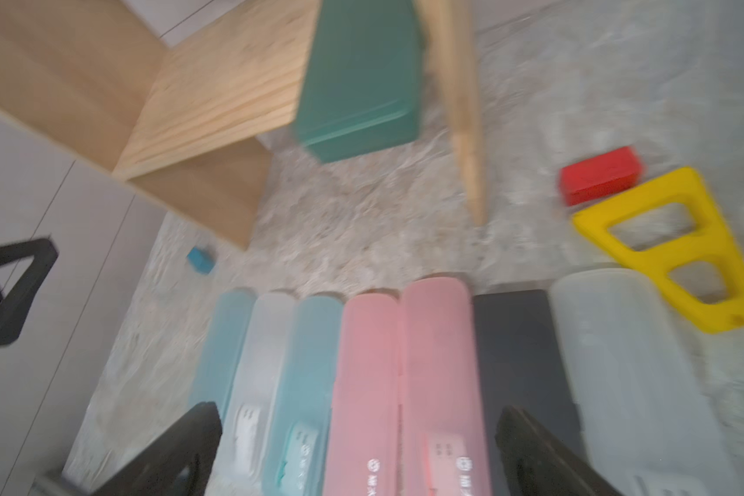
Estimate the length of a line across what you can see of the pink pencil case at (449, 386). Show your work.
Actual size ~ 7.7 cm
Edge pixels: (401, 387), (479, 386)
Apparent size = sqrt((479 - 401)**2 + (387 - 386)**2) = 78 px
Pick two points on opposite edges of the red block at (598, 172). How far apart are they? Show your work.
Actual size ~ 3.8 cm
Edge pixels: (593, 157), (607, 195)
Apparent size = sqrt((607 - 593)**2 + (195 - 157)**2) = 40 px
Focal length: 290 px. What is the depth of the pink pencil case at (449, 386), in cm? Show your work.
Depth = focal length * actual size / apparent size = 290 * 7.7 / 78 = 28.6 cm
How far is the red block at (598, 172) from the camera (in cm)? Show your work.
Depth = focal length * actual size / apparent size = 290 * 3.8 / 40 = 27.6 cm
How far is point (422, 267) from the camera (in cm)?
36.0
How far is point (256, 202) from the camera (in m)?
0.55
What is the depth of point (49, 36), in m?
0.30
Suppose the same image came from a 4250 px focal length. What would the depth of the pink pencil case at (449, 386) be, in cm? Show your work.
Depth = focal length * actual size / apparent size = 4250 * 7.7 / 78 = 419.6 cm
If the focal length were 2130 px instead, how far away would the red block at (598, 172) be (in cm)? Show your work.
Depth = focal length * actual size / apparent size = 2130 * 3.8 / 40 = 202.3 cm
